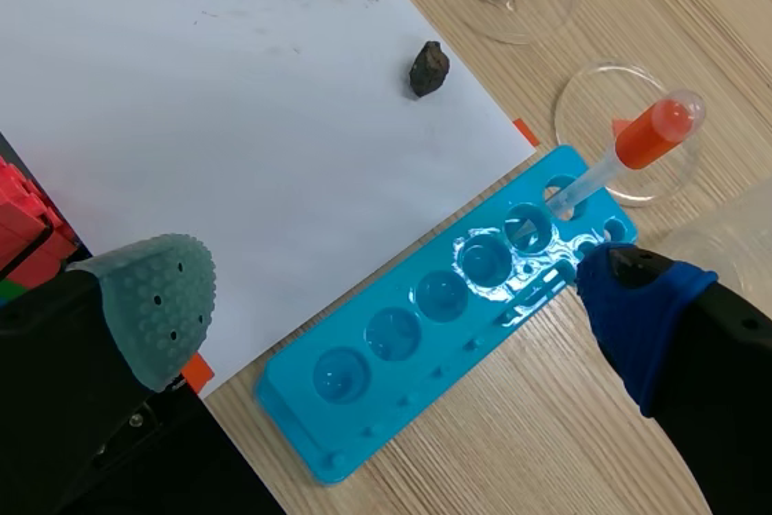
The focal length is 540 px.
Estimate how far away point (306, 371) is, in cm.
19.1
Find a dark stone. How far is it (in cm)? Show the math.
Location: (430, 70)
Opposite edges: (417, 95), (440, 48)
Size in the image = √((440 - 417)² + (95 - 48)²) = 52 px
True size ≈ 2.7 cm
Distance from the camera = focal length × true size / size in the image = 540 × 2.7 / 52 = 28.0 cm
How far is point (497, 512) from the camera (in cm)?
25.5
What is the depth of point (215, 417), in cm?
23.6
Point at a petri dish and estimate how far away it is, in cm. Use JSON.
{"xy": [537, 10], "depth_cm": 33.5}
